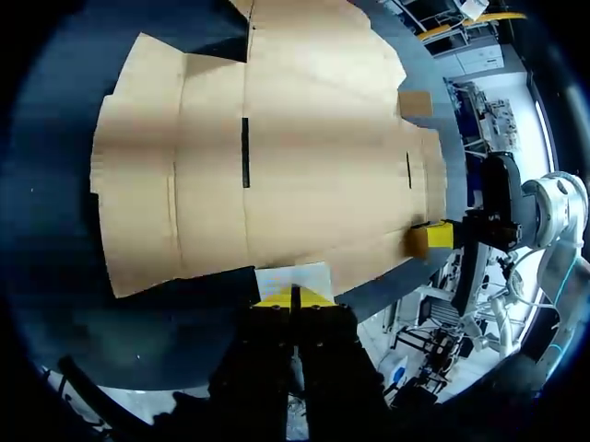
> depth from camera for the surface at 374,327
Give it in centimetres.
Maybe 147.4 centimetres.
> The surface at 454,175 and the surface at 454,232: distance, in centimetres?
Looks like 29.9 centimetres.
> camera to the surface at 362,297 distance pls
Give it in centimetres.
The surface at 362,297 sits about 16.7 centimetres away.
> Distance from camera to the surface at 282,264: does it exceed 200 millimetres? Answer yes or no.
No
